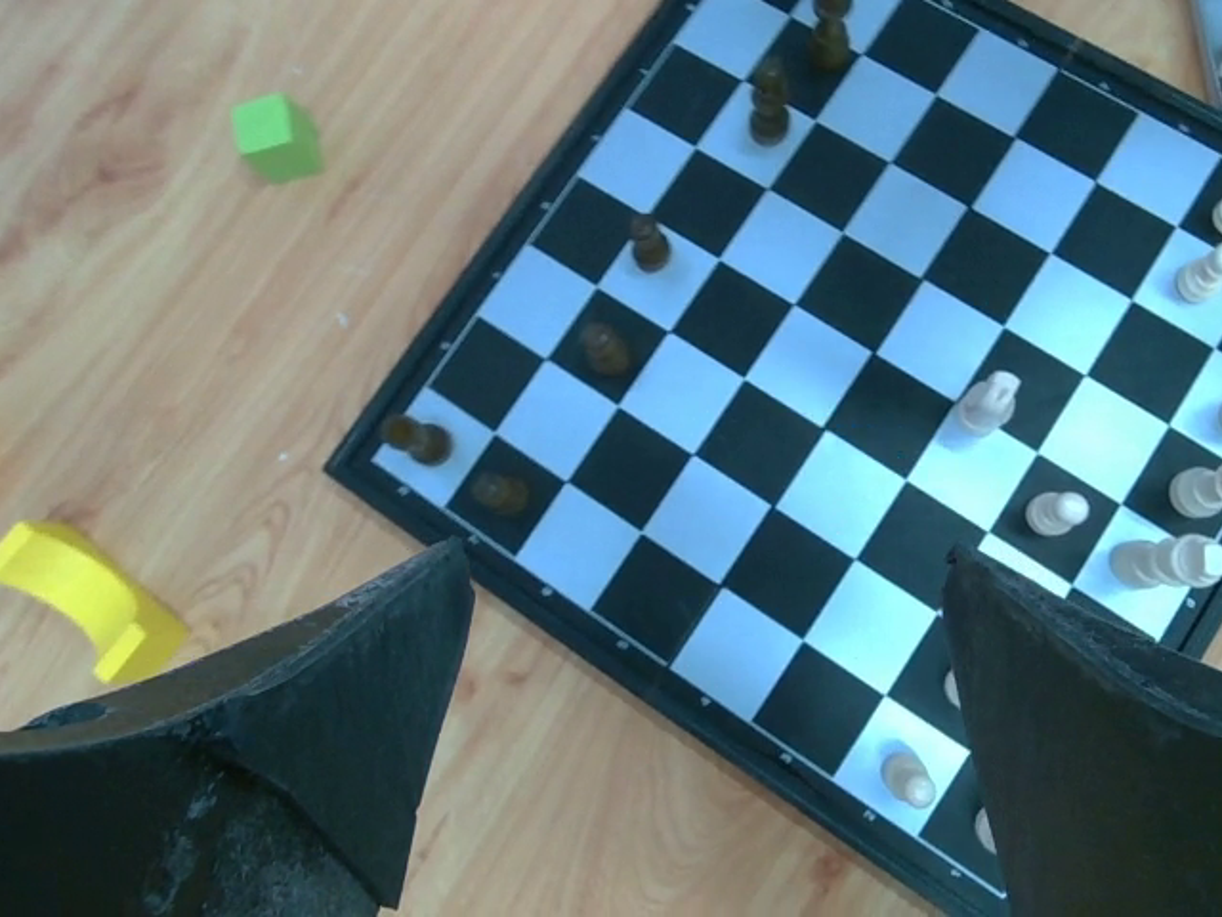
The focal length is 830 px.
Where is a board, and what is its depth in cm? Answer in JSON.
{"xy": [842, 344], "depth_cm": 32.1}
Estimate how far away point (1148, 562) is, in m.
0.279
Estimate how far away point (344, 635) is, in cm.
9.9
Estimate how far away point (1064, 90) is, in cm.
33.1
